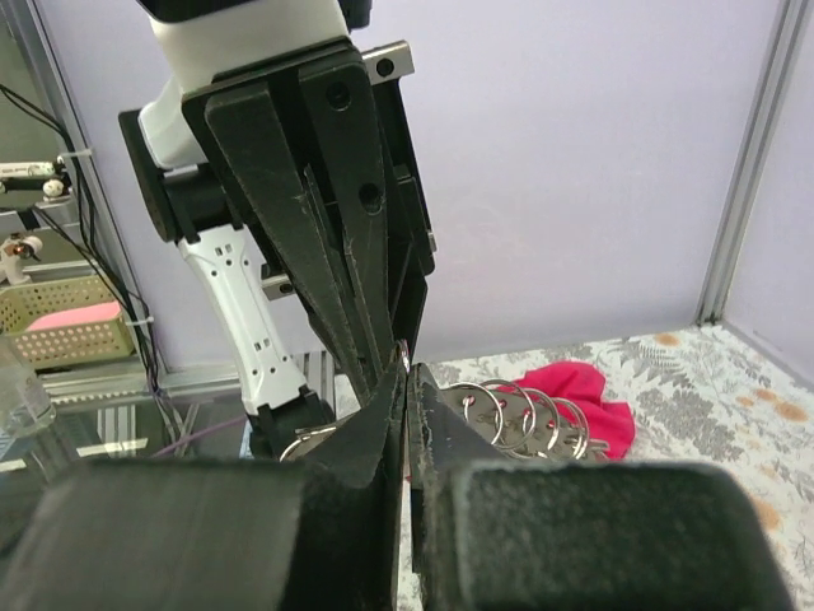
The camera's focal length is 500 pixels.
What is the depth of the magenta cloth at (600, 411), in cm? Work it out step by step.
Actual size ≈ 14.3 cm
Opposite edges: (545, 366), (633, 438)
Apparent size = √((633 - 545)² + (438 - 366)²) = 114 px
Depth = focal length × actual size / apparent size = 500 × 14.3 / 114 = 62.7 cm
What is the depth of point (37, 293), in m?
1.062
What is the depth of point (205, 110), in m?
0.149
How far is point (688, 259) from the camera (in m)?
0.905
